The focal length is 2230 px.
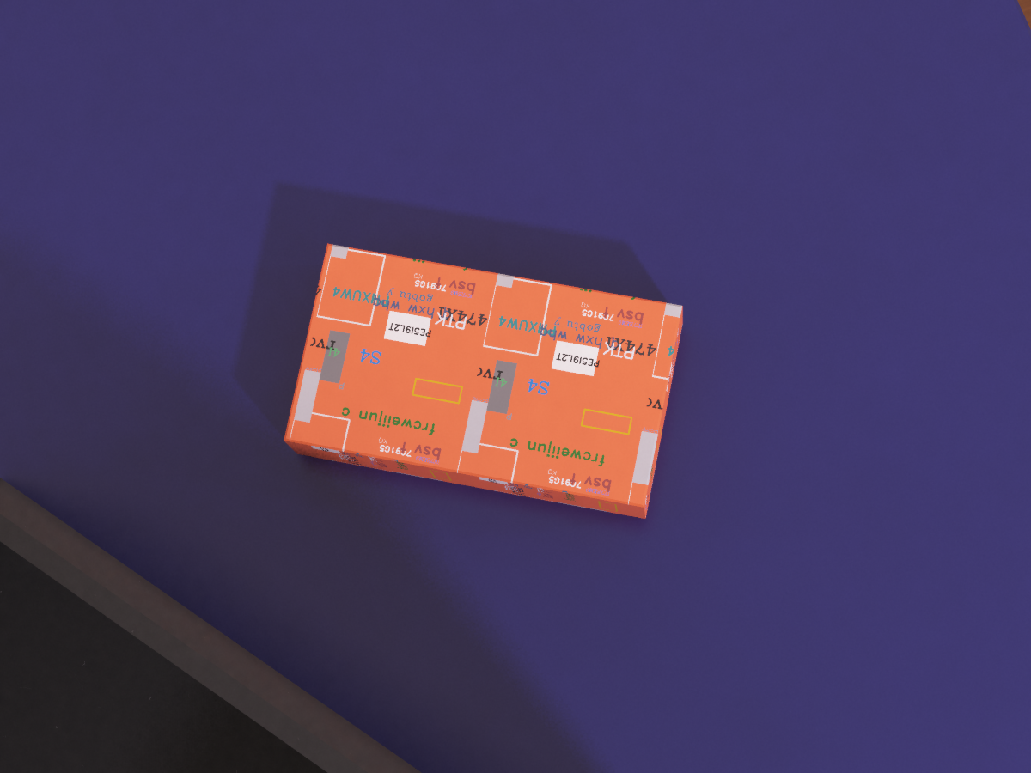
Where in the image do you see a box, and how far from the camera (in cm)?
(485,380), 85.6 cm

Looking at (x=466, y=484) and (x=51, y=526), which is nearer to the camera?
(x=51, y=526)

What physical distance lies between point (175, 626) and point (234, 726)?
0.549 feet

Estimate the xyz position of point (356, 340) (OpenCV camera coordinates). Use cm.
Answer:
(-6.1, -1.8, 86.3)

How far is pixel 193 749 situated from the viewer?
0.863 meters

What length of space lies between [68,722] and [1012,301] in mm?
406

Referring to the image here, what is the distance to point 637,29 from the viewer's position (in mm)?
914

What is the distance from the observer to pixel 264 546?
2.893 feet

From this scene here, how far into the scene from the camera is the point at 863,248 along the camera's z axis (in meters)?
0.888

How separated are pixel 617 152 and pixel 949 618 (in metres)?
0.228

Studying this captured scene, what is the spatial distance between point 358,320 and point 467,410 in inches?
2.20

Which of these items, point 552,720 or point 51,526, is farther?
point 552,720

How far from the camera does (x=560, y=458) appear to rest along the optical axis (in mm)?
848

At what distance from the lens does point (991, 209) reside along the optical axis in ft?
2.910

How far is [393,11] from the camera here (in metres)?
0.923

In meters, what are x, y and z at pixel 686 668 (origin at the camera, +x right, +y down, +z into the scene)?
(0.066, 0.109, 0.859)

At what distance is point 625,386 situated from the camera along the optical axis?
2.793 feet

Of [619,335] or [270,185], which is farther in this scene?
[270,185]
